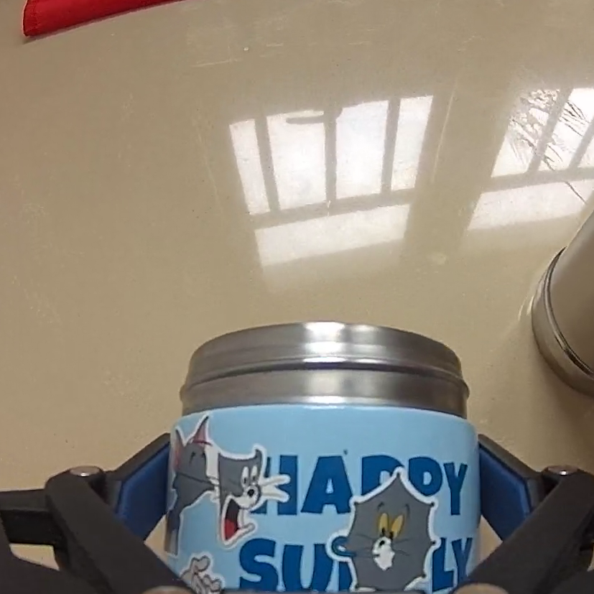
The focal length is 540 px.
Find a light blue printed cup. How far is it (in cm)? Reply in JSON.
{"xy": [322, 449], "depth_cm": 9.8}
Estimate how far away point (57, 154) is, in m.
0.24
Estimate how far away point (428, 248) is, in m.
0.22
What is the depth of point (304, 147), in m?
0.24
